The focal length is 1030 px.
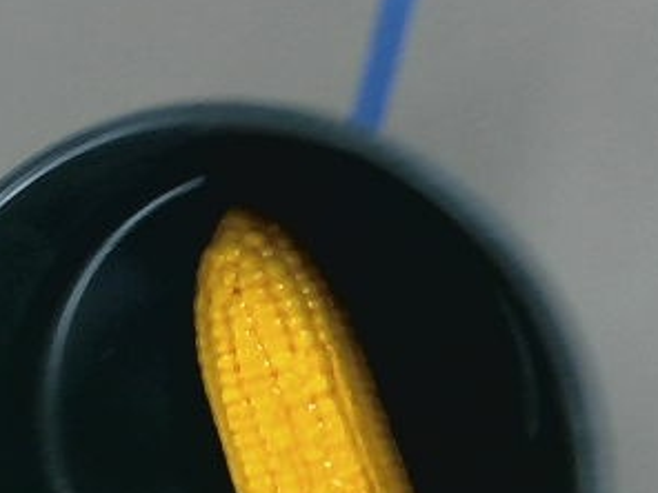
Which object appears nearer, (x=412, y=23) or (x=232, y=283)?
(x=232, y=283)

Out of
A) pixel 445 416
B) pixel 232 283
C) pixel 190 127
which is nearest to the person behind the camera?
pixel 190 127

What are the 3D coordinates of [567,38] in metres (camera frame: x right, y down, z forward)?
(0.068, -0.060, 0.302)

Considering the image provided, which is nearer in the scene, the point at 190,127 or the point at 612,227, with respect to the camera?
the point at 190,127

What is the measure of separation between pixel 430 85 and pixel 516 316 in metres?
0.072

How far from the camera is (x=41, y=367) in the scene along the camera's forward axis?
1.034 feet

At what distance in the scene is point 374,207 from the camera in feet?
0.998

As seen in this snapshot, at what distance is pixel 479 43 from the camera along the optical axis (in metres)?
0.306

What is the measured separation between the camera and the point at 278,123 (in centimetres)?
22.7

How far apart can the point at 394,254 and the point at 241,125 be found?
9.1 cm

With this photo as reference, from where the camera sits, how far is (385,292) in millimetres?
307

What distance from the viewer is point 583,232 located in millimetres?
304

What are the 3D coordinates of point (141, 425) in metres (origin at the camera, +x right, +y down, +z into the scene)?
(-0.059, 0.056, 0.318)

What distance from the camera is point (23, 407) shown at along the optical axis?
0.309 metres

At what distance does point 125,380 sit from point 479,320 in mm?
110

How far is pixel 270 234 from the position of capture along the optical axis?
298mm

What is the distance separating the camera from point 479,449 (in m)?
0.306

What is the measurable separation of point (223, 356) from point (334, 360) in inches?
1.21

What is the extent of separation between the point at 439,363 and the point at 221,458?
73mm

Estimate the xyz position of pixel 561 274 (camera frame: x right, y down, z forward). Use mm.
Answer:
(67, 8, 305)

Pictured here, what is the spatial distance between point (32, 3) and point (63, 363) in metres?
0.116

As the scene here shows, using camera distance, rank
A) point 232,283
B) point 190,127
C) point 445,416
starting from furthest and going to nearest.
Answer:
1. point 445,416
2. point 232,283
3. point 190,127
